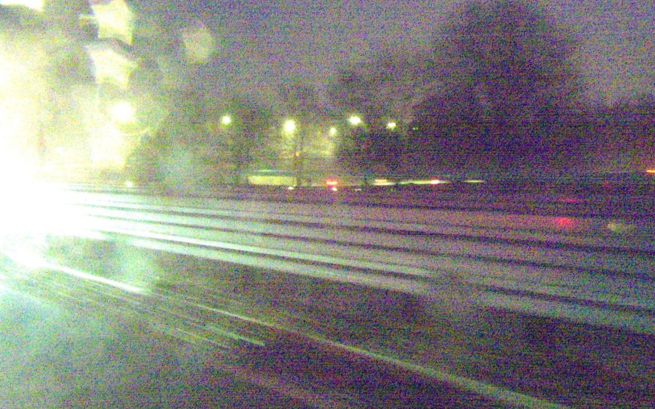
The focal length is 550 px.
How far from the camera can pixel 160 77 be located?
168 feet

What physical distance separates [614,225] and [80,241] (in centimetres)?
845

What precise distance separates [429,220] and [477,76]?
33.2 m

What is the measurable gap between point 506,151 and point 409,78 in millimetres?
8763

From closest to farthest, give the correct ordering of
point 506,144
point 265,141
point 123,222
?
point 123,222 → point 506,144 → point 265,141

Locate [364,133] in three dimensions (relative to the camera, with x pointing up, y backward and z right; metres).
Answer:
(4.51, -35.44, 2.47)

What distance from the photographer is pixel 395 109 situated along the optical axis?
3720 cm

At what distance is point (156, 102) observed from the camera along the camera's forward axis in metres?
53.0

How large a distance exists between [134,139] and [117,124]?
33.6ft

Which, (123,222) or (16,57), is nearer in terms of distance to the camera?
(123,222)

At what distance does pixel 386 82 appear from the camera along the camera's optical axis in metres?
38.1

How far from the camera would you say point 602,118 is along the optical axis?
31628mm

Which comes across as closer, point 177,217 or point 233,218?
point 233,218

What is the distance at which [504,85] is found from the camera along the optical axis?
117 ft

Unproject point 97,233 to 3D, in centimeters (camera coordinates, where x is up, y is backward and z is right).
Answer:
(-36, -747, -302)

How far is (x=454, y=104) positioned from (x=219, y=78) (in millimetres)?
15286

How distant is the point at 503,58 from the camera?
113 ft

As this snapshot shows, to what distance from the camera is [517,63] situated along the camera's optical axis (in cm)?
3118

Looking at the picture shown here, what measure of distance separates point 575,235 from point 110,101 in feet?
220

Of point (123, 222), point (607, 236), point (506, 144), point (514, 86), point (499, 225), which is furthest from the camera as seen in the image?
point (506, 144)

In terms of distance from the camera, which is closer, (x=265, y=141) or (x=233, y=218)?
(x=233, y=218)

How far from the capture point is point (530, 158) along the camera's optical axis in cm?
3663

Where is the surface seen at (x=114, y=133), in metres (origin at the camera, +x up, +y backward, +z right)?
(8.09, -64.93, -24.75)
